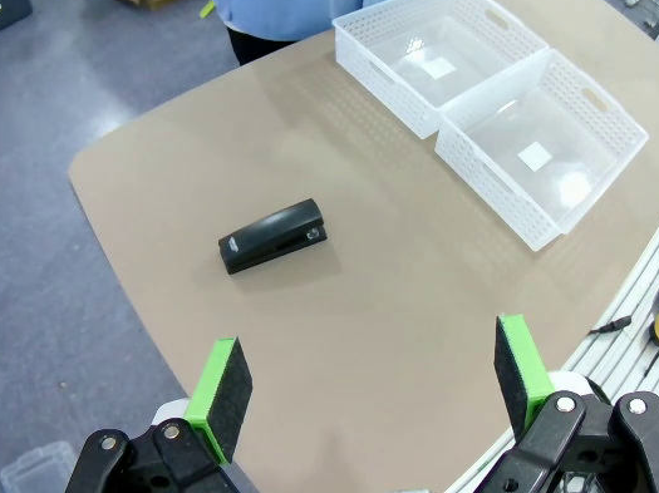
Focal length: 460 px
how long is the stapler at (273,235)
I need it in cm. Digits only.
11.4

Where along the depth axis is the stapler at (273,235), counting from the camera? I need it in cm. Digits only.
47.6

